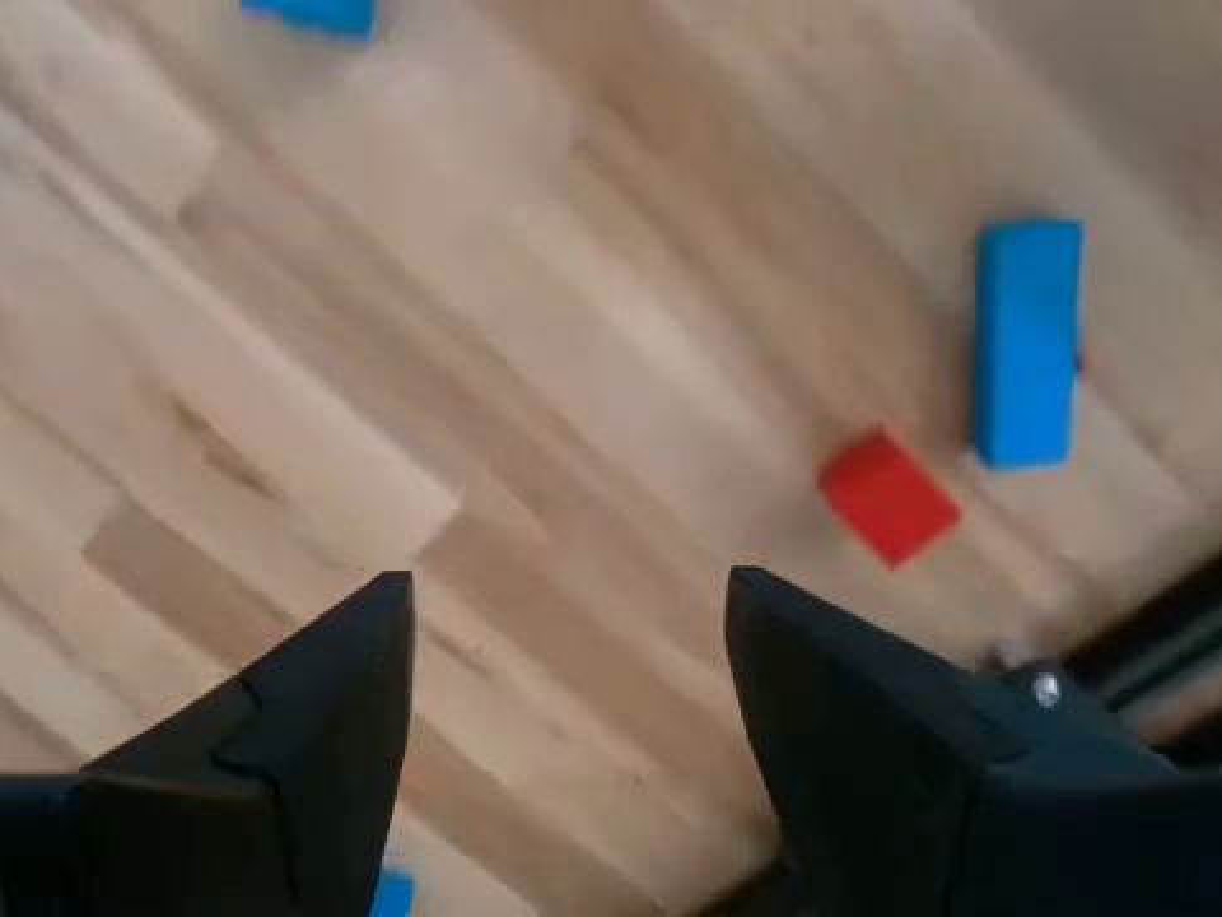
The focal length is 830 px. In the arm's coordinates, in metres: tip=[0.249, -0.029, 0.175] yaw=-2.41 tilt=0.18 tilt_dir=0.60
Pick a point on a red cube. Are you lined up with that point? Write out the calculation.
Red cube: pixel (884, 497)
Spot straight below the gripper: (627, 338)
Gap right in the picture: about 0.089 m
Gap up in the picture: about -0.048 m
Picture right, in the arm's axes = (cos(yaw), sin(yaw)) = (cos(-2.41), sin(-2.41)) = (-0.744, -0.668)
Picture up, in the arm's axes = (-sin(yaw), cos(yaw)) = (0.668, -0.744)
Move = gap right * picture right + gap up * picture up = 0.089 * (-0.744, -0.668) + (-0.048) * (0.668, -0.744) = (-0.098, -0.024) m
Target = tip + move = (0.249, -0.029) + (-0.098, -0.024) = (0.151, -0.053) m
Distance to move = sqrt((-0.098)^2 + (-0.024)^2) = 0.101 m
Lined up (within 0.02 m)? 0.101 >= 0.02, so no
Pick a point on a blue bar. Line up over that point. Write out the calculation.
Blue bar: pixel (1029, 342)
Spot straight below the gripper: (627, 338)
Gap right in the picture: about 0.126 m
Gap up in the picture: about 0.005 m
Picture right, in the arm's axes = (cos(yaw), sin(yaw)) = (cos(-2.41), sin(-2.41)) = (-0.744, -0.668)
Picture up, in the arm's axes = (-sin(yaw), cos(yaw)) = (0.668, -0.744)
Move = gap right * picture right + gap up * picture up = 0.126 * (-0.744, -0.668) + 0.005 * (0.668, -0.744) = (-0.090, -0.088) m
Target = tip + move = (0.249, -0.029) + (-0.090, -0.088) = (0.159, -0.117) m
Distance to move = sqrt((-0.090)^2 + (-0.088)^2) = 0.126 m
Lined up before moving (within 0.02 m)? 0.126 >= 0.02, so no
